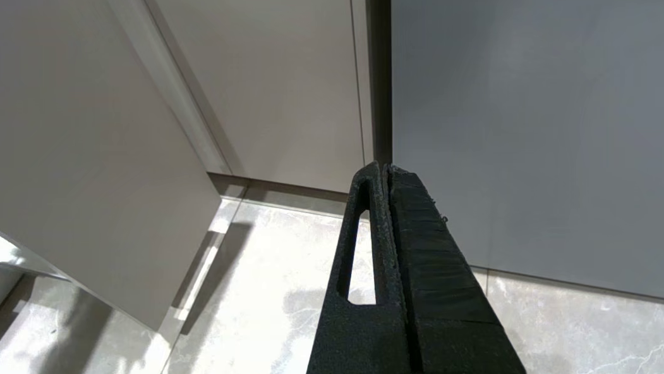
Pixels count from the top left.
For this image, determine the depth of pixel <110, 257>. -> roughly 0.610 meters
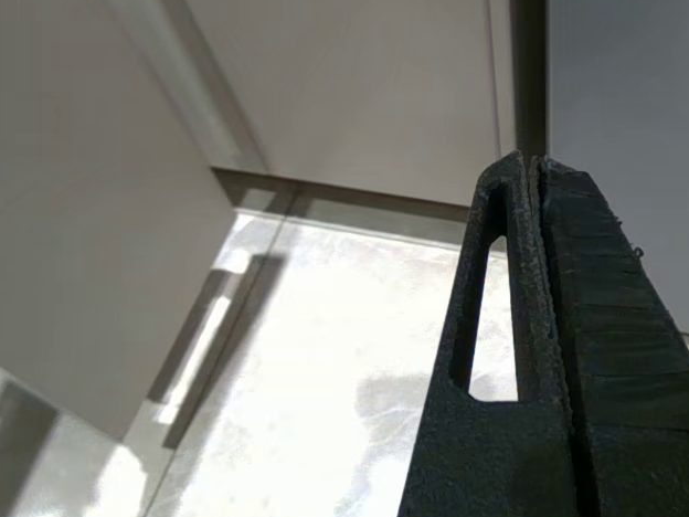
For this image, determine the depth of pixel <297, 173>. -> roughly 0.954 meters
